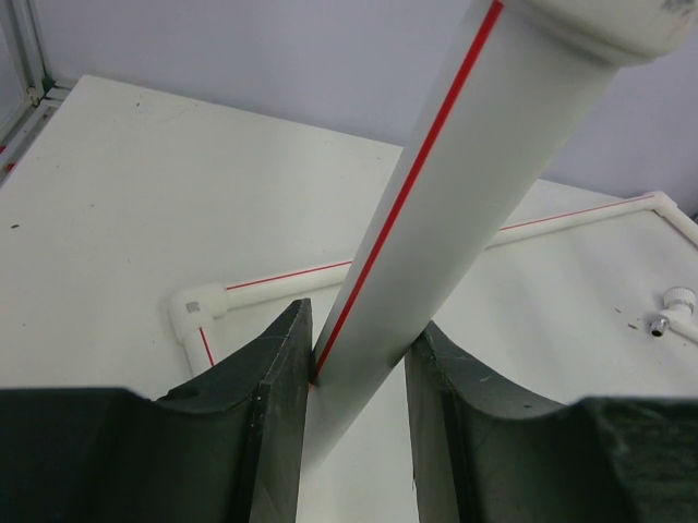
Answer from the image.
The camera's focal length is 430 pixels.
the depth at the point at (x=252, y=497)? (in m) Answer: I'd say 0.070 m.
Determine whether the point at (x=121, y=274) is positioned farther from the camera than the point at (x=490, y=220). True or false? Answer: True.
Of the point at (x=623, y=317) and the point at (x=402, y=189), which lies nearer to the camera? Answer: Looks like the point at (x=402, y=189).
whether the point at (x=520, y=357) is farther from the viewer than the point at (x=514, y=226)
True or false? Answer: False.
